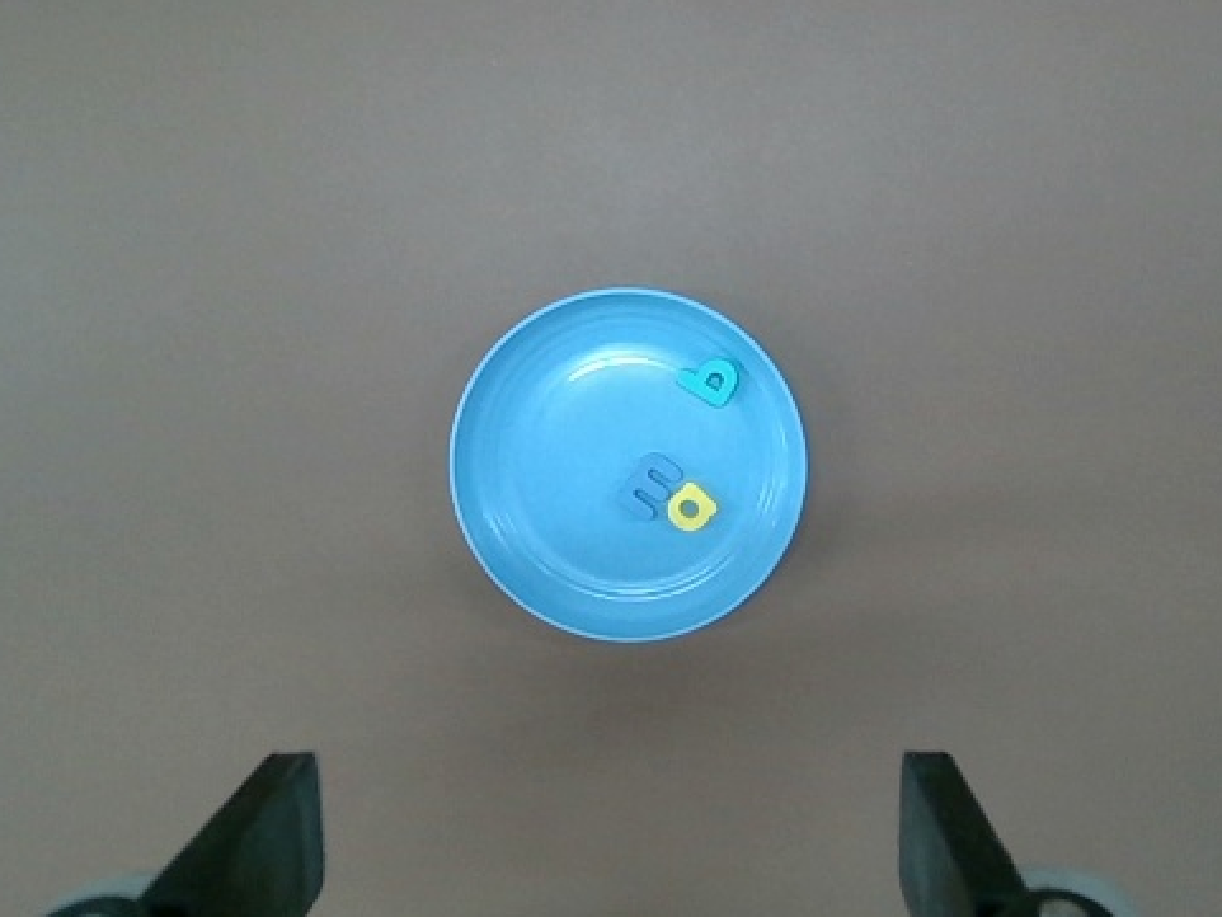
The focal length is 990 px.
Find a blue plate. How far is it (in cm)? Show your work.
Position in the image: (626, 455)
Edge pixels: (503, 340), (754, 591)
Size in the image = sqrt((754 - 503)^2 + (591 - 340)^2) = 355 px
Actual size ≈ 19.6 cm
Depth = focal length * actual size / size in the image = 990 * 19.6 / 355 = 54.7 cm
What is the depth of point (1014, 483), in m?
0.566
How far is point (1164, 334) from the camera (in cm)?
55.8
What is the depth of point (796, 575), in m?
0.572
